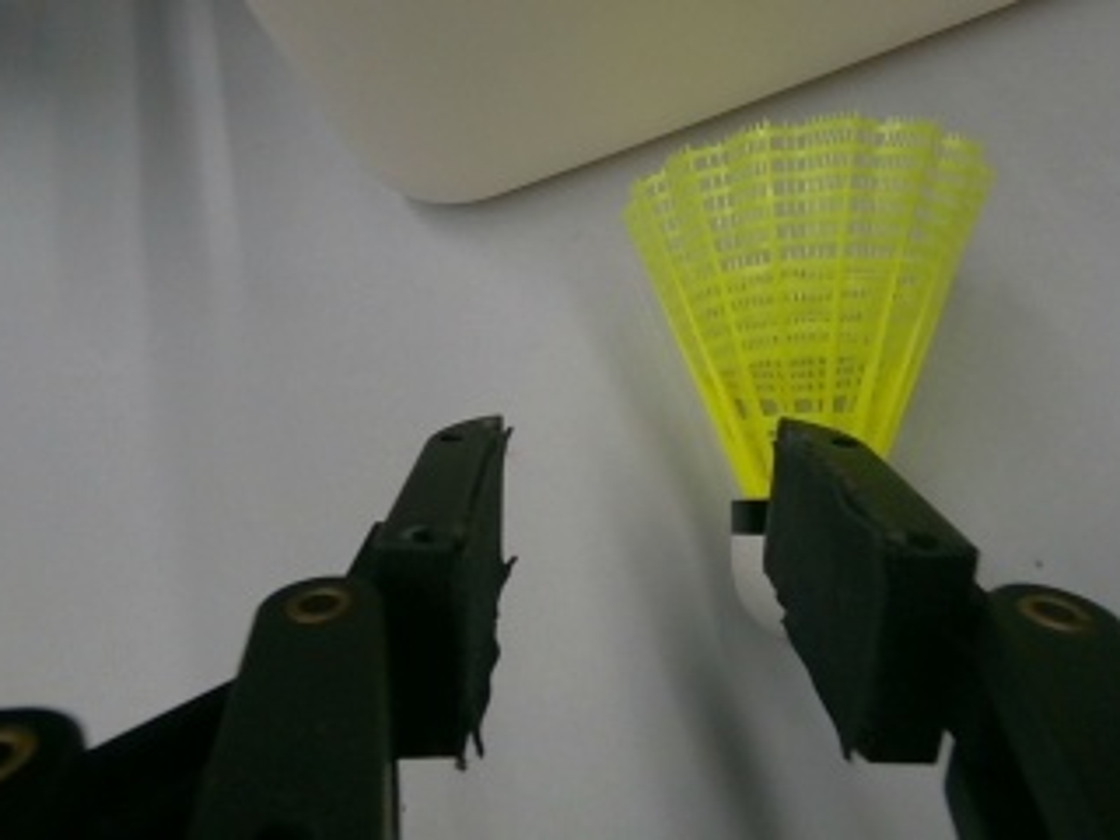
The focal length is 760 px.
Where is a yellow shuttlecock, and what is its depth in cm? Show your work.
Pixel: (796, 222)
Edge pixels: (783, 126), (892, 436)
Size in the image = √((892 - 783)² + (436 - 126)²) = 329 px
Physical size ≈ 5.3 cm
Depth = focal length · physical size / size in the image = 760 · 5.3 / 329 = 12.2 cm
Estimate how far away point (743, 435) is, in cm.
12.2
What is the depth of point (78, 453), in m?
0.192
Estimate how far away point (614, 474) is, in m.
0.160
